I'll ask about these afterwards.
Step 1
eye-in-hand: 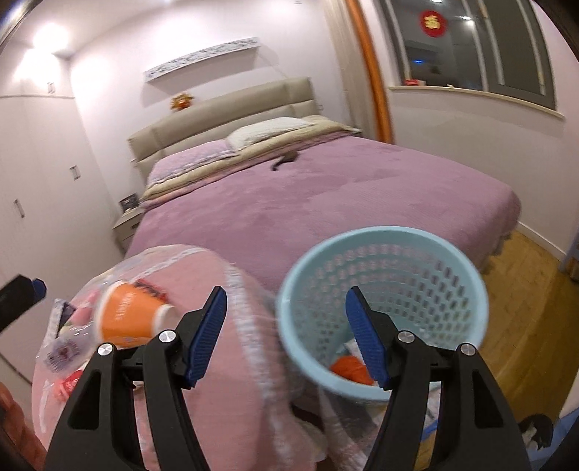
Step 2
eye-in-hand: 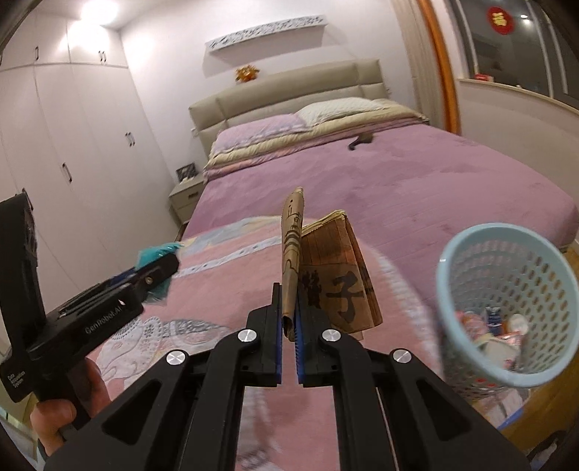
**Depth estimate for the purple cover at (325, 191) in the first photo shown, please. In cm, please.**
91.3

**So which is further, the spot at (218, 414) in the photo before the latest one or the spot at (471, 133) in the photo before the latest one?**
spot at (471, 133) in the photo before the latest one

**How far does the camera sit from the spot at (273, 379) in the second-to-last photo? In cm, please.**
20.0

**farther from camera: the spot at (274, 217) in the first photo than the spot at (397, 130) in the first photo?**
no

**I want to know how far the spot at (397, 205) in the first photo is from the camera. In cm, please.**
71.0

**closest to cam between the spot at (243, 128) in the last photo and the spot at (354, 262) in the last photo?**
spot at (354, 262) in the last photo

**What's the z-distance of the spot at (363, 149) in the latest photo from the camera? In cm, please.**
118.2

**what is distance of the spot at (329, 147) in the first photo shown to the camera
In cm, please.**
149.4

